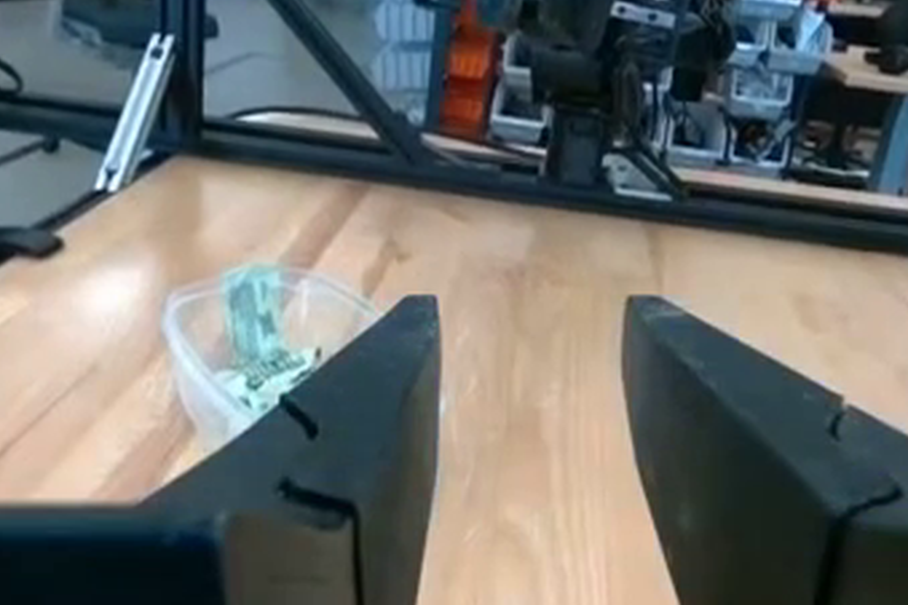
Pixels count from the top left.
the bowl at <274, 287> less than 46 cm from the end effector fingertips
Answer in JSON.
Answer: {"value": true}
